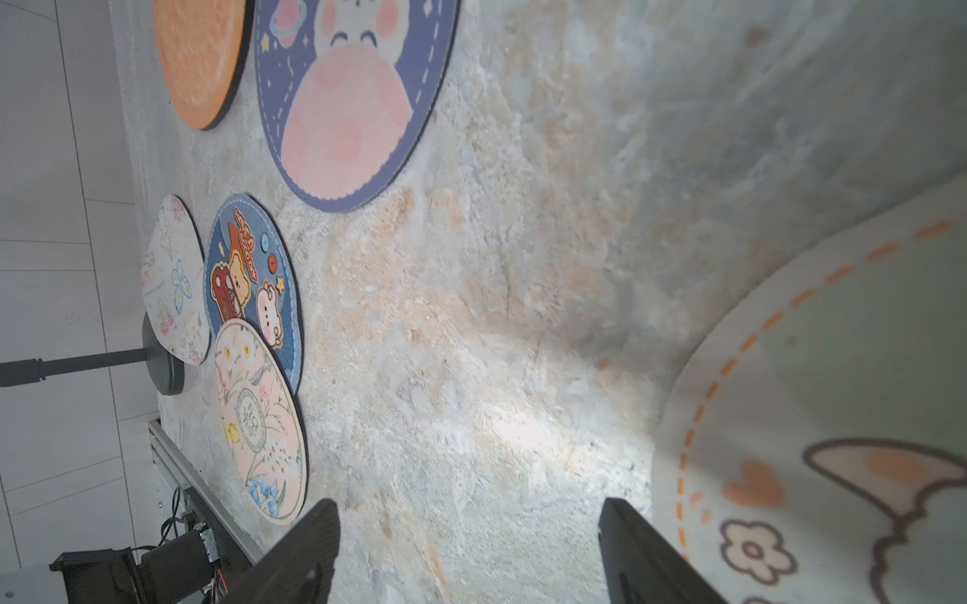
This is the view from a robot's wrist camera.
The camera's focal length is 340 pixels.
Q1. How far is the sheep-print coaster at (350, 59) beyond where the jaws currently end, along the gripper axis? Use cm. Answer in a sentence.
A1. The gripper's remaining advance to be level with the sheep-print coaster at (350, 59) is 15.7cm.

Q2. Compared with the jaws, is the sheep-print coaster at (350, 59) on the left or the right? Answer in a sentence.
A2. With the gripper as reference, the sheep-print coaster at (350, 59) sits to the left.

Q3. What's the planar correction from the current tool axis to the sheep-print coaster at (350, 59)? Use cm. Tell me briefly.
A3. Shift 6.7cm left and 12.1cm up.

